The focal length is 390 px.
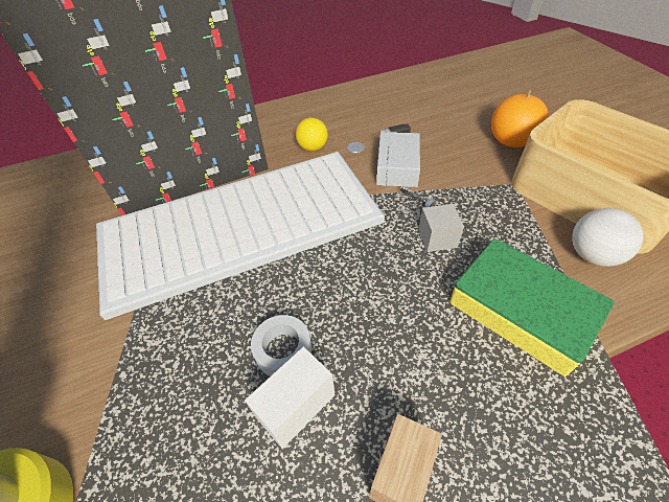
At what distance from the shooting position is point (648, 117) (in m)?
0.549

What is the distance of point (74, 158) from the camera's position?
1.801 ft

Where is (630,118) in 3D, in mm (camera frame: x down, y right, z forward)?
(-147, 329, 435)

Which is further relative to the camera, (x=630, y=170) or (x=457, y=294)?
(x=630, y=170)

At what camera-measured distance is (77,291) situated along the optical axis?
40.3 cm

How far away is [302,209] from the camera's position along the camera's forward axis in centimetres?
44.0

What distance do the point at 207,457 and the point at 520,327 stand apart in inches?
10.59

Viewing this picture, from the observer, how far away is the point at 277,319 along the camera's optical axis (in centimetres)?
35.0

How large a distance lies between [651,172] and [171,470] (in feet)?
1.865

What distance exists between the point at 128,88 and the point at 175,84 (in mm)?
43

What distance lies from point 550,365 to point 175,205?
414mm

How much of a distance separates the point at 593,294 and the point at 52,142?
79.84 inches

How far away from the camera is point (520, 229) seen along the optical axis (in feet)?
1.408

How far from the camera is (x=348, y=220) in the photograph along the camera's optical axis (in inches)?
16.91

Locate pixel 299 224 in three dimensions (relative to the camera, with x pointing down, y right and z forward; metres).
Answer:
(-0.029, -0.038, 0.425)

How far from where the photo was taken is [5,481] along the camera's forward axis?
25.4 centimetres

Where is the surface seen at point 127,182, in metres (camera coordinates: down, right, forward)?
(-0.077, -0.234, 0.441)

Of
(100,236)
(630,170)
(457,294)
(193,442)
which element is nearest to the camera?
(193,442)

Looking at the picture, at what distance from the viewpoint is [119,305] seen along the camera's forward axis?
373 mm

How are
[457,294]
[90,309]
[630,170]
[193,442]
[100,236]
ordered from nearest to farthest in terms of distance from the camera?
[193,442] < [457,294] < [90,309] < [100,236] < [630,170]

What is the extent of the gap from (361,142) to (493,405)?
1.207 feet

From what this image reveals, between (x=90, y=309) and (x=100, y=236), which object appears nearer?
(x=90, y=309)
